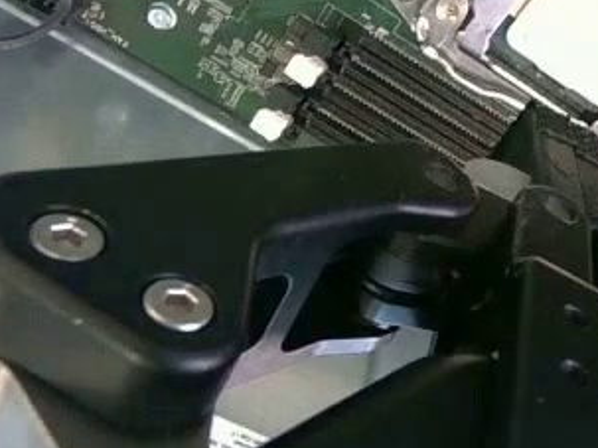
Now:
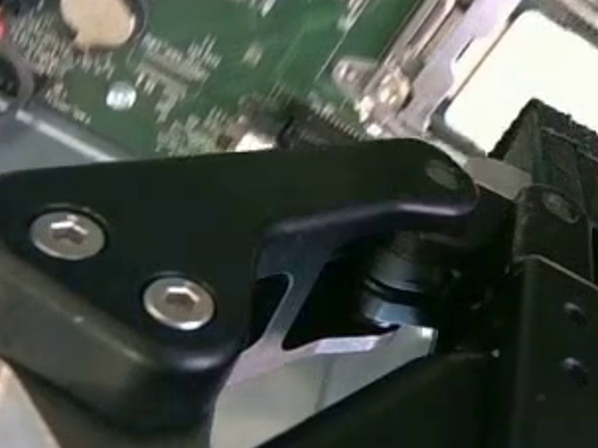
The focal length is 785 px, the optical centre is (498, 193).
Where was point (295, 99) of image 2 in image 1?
[347, 19]
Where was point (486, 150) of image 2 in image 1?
[548, 75]
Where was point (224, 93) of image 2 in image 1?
[271, 14]
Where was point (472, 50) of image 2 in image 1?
out of view
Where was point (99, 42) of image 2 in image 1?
out of view
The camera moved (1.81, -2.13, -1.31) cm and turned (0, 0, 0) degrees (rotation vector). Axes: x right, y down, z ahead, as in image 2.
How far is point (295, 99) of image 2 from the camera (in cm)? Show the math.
Match in image 1: (347, 19)
Lens distortion: small
Without the rotation = (347, 19) rotated by (0, 0, 0) degrees = (347, 19)
Disparity in y = 19 - 99 = -80 px
Pixels from centre = 19 - 193 = -174 px
Depth = (focal length * move down - pixels from centre * move ahead) / disparity = (785 * (-2.13) - (-174) * (-1.31)) / (-80) = (-1672.05 - 227.94) / (-80) = -1899.99 / (-80) = 23.7 cm
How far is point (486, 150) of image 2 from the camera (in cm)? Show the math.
Match in image 1: (548, 75)
Lens distortion: small
Without the rotation = (548, 75) rotated by (0, 0, 0) degrees = (548, 75)
Disparity in y = 75 - 150 = -75 px
Pixels from centre = 75 - 193 = -118 px
Depth = (focal length * move down - pixels from centre * move ahead) / disparity = (785 * (-2.13) - (-118) * (-1.31)) / (-75) = (-1672.05 - 154.58) / (-75) = -1826.63 / (-75) = 24.4 cm
